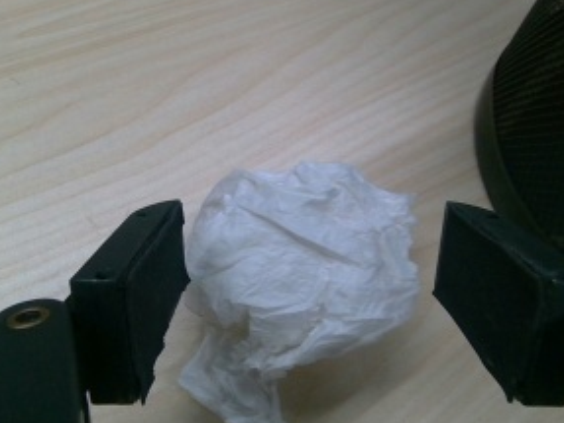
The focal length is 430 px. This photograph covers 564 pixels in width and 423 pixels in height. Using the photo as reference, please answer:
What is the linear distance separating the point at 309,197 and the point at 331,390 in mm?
73

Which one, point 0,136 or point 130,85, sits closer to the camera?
point 0,136

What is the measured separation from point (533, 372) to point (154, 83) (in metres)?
0.173

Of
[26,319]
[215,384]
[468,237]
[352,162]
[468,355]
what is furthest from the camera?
[352,162]

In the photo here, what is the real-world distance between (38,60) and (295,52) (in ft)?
0.384

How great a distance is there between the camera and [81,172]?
0.161 metres

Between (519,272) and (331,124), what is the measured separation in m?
0.127

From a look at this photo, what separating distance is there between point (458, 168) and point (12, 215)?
7.03 inches

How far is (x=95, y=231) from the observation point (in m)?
0.151

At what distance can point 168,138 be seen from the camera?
174 mm

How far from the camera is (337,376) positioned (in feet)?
0.456

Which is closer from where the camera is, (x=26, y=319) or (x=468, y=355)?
(x=26, y=319)

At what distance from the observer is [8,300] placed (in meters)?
0.136

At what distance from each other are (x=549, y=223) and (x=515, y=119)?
0.133 ft

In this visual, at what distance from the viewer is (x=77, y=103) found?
0.176 meters

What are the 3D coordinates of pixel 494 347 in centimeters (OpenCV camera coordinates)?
(3.9, 2.5, 8.0)

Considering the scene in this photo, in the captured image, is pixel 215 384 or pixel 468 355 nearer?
pixel 215 384

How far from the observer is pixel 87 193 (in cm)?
15.7

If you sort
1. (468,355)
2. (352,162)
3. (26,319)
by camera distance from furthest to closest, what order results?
1. (352,162)
2. (468,355)
3. (26,319)

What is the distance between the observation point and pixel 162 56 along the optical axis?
19.5 cm

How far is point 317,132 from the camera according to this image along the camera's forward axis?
186mm

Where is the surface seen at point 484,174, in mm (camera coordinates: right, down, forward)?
(86, -16, 183)

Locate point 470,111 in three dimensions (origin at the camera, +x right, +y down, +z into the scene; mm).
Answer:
(90, -48, 204)
